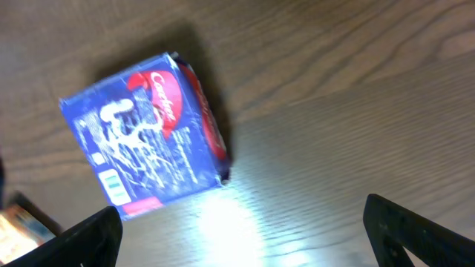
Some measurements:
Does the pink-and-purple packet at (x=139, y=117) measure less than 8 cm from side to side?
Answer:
Nope
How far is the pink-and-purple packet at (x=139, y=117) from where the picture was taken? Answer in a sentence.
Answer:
The pink-and-purple packet at (x=139, y=117) is at a depth of 20.1 cm.
